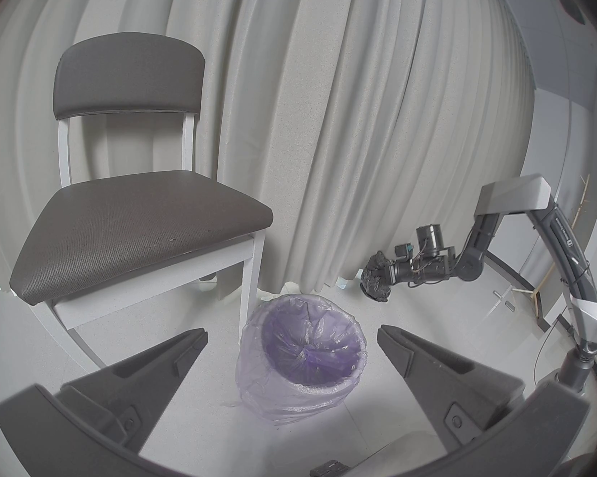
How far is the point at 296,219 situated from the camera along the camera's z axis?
54.3cm

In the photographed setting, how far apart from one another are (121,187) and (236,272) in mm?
449

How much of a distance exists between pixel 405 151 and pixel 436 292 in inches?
36.88

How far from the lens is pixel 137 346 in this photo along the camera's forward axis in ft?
1.240

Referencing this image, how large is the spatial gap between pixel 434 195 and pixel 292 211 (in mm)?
760

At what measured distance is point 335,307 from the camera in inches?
16.83

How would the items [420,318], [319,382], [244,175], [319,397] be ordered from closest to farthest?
[319,397], [319,382], [244,175], [420,318]

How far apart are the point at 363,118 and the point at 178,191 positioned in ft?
1.618

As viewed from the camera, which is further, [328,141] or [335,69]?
[328,141]

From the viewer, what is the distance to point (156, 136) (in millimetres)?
411

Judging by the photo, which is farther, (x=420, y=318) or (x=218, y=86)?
(x=420, y=318)

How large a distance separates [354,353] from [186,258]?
0.358 m

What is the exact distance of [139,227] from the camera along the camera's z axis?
0.167 metres

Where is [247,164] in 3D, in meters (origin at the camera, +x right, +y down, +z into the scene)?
(-0.129, -0.190, 0.444)

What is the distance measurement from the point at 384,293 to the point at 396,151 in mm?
512

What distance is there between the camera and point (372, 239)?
0.802 m

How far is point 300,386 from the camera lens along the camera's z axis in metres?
0.248

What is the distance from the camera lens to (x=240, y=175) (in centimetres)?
44.2

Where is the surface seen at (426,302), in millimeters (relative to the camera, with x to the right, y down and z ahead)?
(741, 366, 926)

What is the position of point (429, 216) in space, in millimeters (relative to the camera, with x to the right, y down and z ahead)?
(684, -115, 857)

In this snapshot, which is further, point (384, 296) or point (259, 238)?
point (384, 296)

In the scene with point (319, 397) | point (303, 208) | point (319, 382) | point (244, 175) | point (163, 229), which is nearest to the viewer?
point (163, 229)

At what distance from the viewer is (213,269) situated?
0.899 feet
